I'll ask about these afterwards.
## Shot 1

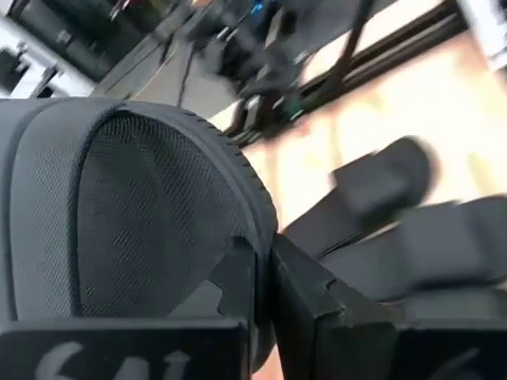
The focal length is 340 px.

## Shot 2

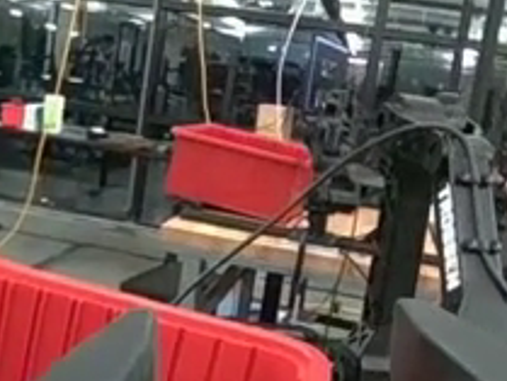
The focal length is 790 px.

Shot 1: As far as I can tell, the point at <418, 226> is 40.1 centimetres from the camera.
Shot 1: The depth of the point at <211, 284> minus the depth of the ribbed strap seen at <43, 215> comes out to -2.9 centimetres.
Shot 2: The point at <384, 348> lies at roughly 80.8 centimetres from the camera.
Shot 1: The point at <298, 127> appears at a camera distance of 72.4 centimetres.
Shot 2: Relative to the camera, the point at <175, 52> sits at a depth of 524.0 centimetres.
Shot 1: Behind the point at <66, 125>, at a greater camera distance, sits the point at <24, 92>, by 378.7 centimetres.
